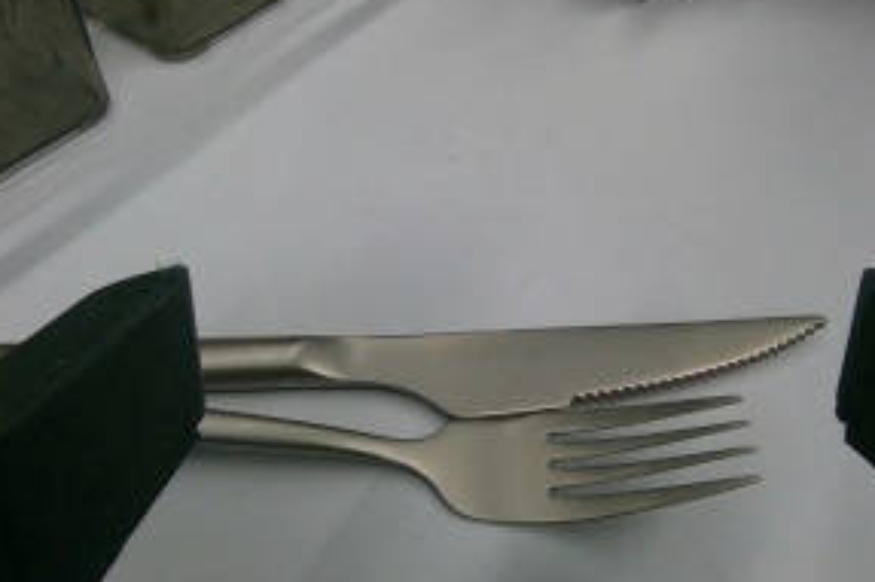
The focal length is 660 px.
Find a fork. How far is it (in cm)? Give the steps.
Location: (510, 467)
Edges: (479, 419), (482, 520)
Apparent span = √((482 − 479)² + (520 − 419)²) = 101 px
True span ≈ 2.1 cm
Depth = focal length × true span ÷ apparent span = 660 × 2.1 ÷ 101 = 13.7 cm
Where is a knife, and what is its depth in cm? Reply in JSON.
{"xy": [498, 373], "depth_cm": 15.3}
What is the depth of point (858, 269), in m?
0.19
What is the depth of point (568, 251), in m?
0.18
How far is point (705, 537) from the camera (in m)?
0.14
